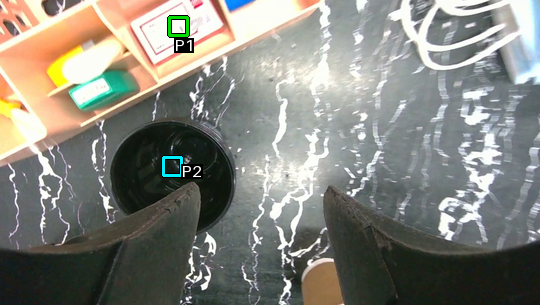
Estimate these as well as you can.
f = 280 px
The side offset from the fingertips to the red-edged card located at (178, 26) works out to 71 millimeters to the left.
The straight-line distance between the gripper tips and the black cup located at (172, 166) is 158 millimeters.
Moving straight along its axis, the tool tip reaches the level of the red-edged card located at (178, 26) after 151 millimeters.
